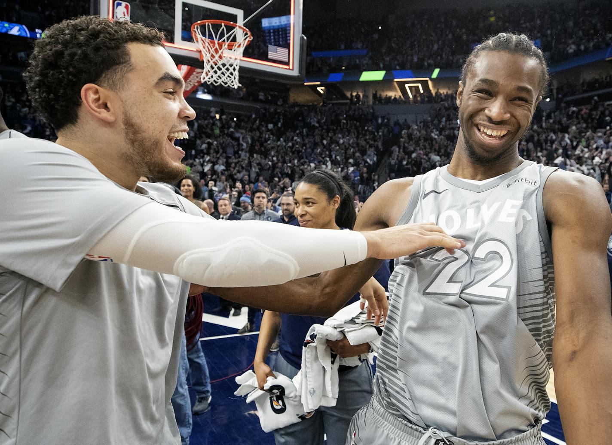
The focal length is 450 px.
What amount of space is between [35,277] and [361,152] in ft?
65.3

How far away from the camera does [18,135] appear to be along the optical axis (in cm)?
221

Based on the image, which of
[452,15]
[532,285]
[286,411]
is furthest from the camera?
[452,15]

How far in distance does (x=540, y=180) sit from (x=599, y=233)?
237 millimetres

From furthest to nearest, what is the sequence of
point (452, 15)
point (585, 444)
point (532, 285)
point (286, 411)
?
point (452, 15) > point (286, 411) > point (532, 285) > point (585, 444)

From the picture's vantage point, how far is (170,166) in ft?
4.98

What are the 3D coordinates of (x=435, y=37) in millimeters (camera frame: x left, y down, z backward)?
(-6921, -9893, -24016)

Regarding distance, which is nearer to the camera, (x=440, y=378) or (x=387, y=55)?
(x=440, y=378)

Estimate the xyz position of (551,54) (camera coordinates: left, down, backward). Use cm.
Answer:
(-1131, -775, -2073)

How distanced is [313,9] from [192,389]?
23.9 m

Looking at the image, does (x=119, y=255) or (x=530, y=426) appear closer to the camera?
(x=119, y=255)

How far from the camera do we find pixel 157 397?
1.38 metres

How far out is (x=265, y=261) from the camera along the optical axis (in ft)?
3.84

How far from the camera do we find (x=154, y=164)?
4.83 feet

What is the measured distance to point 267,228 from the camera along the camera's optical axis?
1.21m

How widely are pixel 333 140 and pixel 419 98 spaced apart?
210 inches

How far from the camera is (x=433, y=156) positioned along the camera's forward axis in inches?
740

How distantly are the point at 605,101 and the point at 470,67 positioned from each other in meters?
20.8

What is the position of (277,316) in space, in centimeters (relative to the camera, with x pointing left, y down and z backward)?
(17, 59, -279)

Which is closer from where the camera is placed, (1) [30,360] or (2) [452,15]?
(1) [30,360]

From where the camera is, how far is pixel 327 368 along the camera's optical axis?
2.27m

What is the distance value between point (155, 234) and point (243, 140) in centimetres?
1873

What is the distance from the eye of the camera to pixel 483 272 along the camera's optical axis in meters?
1.33
